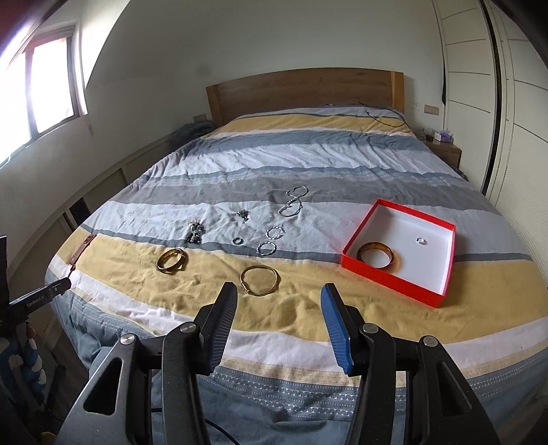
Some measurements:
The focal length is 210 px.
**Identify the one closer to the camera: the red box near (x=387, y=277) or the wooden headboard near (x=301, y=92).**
red box

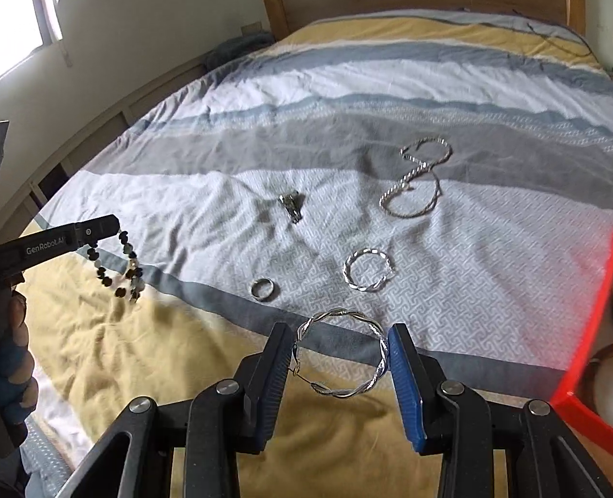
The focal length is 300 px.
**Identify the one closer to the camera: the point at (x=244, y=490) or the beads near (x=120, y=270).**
point at (x=244, y=490)

